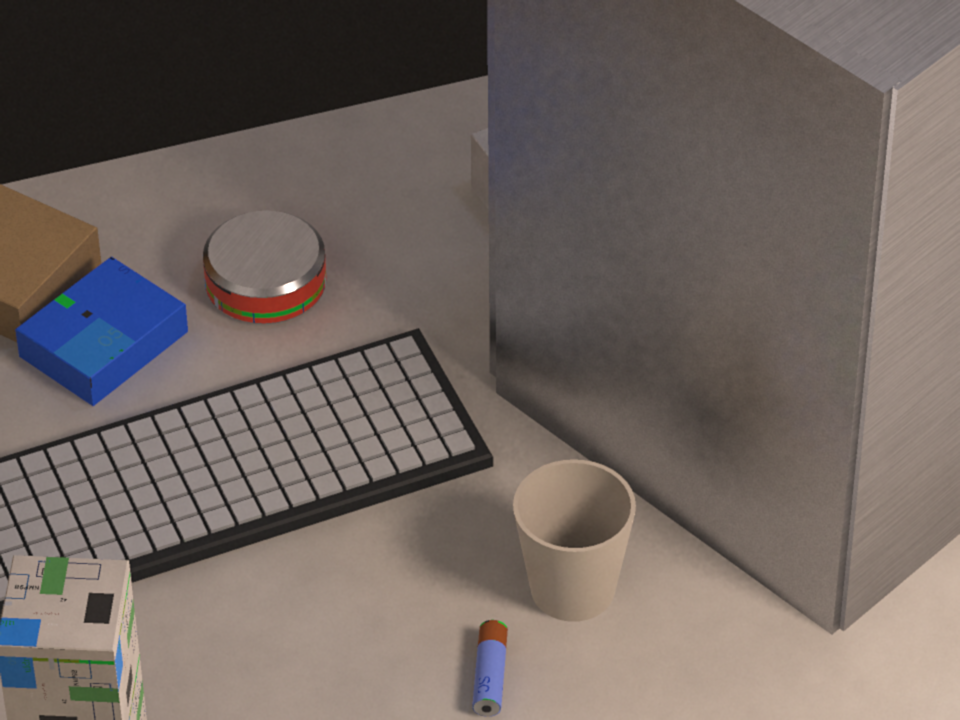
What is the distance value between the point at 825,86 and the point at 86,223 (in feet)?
2.299

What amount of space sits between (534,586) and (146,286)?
1.234ft

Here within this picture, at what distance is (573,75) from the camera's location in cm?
231.2

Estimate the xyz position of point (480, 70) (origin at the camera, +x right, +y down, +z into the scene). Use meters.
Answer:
(0.000, -0.251, 3.294)

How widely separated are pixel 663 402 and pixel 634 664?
6.65 inches

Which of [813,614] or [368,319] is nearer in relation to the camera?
[813,614]

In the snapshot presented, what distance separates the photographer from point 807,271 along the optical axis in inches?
88.29

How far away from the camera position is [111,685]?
219.7cm

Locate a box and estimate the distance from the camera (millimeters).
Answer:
[102, 330], 2591 millimeters

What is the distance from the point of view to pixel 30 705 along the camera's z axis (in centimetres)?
221.6

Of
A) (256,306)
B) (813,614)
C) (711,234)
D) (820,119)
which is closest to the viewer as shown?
(820,119)

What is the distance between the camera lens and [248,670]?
2.423 meters

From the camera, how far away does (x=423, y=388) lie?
2.568 m

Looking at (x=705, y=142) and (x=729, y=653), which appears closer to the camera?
(x=705, y=142)

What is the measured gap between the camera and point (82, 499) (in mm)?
2501

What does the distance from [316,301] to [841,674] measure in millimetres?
476

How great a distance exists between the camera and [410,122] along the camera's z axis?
9.102 ft

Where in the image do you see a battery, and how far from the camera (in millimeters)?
[490,668], 2400 millimeters

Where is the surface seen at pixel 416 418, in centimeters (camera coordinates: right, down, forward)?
(-4.3, 3.9, 254.9)
